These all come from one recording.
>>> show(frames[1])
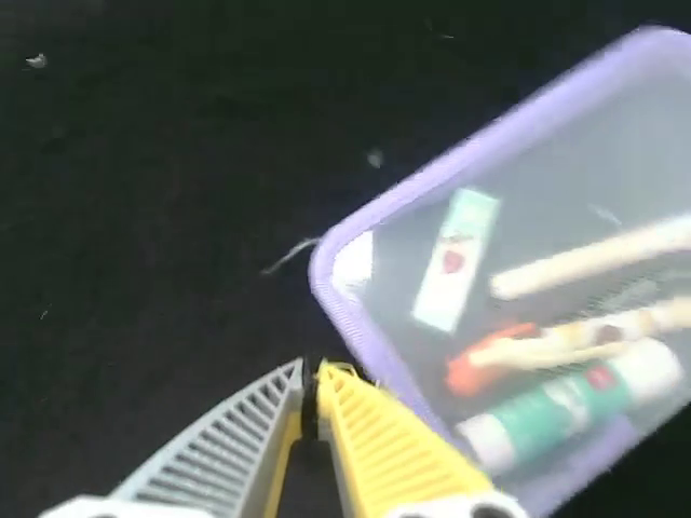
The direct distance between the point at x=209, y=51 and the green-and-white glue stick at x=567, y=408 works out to 220 mm.
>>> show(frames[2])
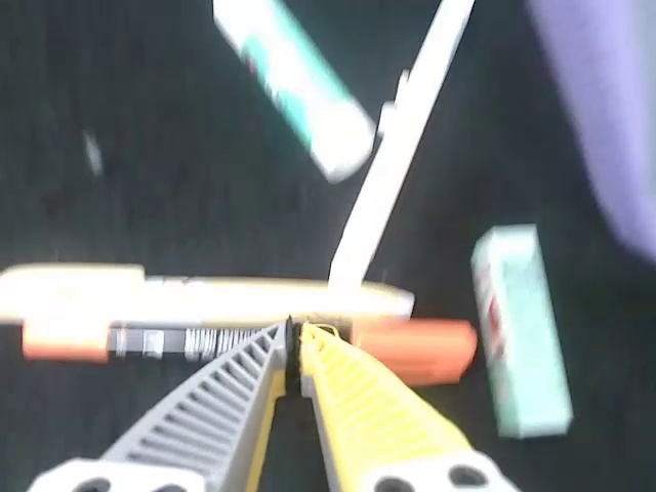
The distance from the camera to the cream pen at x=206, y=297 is 147 mm.
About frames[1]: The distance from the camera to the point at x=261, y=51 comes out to 237 mm.
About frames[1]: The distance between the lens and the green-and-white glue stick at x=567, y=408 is 187 mm.
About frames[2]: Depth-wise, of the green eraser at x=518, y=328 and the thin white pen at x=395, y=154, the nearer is the green eraser.
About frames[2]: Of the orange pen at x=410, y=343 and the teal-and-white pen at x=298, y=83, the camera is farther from the teal-and-white pen.
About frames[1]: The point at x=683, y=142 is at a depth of 227 mm.
